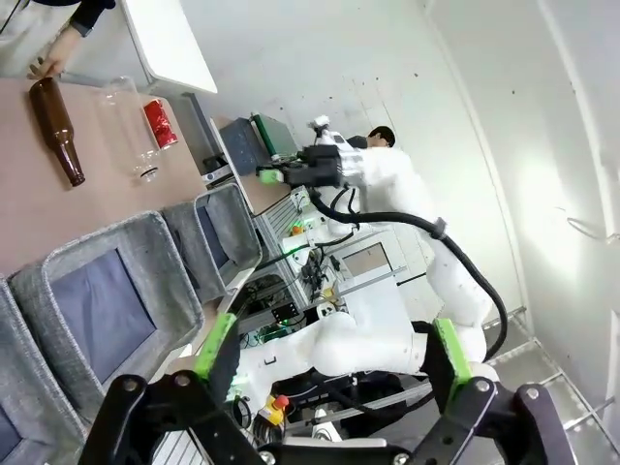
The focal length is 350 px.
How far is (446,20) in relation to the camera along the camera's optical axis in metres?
2.50

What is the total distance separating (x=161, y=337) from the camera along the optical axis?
0.56 meters

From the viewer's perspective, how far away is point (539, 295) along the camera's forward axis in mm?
2966

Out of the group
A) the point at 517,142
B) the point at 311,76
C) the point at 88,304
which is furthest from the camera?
the point at 311,76

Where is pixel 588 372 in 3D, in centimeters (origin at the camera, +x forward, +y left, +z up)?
(234.8, -258.3, -125.1)

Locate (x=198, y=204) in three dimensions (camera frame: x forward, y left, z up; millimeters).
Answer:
(870, 287, 84)

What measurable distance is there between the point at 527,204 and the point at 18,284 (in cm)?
328.0

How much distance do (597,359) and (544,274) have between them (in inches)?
38.29

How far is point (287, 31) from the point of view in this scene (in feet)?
8.57

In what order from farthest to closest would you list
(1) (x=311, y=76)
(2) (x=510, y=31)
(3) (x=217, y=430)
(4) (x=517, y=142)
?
(1) (x=311, y=76)
(4) (x=517, y=142)
(2) (x=510, y=31)
(3) (x=217, y=430)

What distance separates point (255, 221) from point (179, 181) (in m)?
1.04

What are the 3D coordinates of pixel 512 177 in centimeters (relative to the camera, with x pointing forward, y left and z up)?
(273.2, -179.6, 53.1)

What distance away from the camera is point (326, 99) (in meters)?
2.85

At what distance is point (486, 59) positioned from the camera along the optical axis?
230.6cm

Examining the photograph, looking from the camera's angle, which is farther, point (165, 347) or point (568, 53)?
point (568, 53)

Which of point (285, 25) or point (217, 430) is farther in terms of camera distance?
point (285, 25)

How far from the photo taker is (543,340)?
3.10 meters

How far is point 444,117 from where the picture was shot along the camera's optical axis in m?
2.85

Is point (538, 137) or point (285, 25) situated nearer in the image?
point (538, 137)

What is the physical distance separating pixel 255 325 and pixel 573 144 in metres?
2.43

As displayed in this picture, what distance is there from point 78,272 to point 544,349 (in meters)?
4.08

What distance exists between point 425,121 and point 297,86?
3.787 feet

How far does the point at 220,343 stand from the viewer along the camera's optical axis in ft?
0.40
